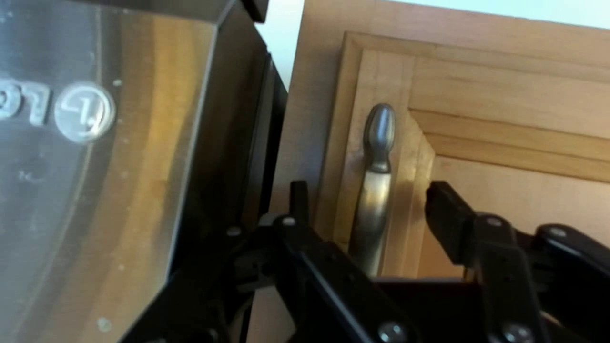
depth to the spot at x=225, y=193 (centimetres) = 13
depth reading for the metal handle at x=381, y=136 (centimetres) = 17
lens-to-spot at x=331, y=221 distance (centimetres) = 17
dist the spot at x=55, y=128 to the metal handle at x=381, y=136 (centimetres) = 13
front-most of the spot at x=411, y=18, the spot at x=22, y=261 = spot at x=22, y=261
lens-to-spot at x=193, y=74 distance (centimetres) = 10
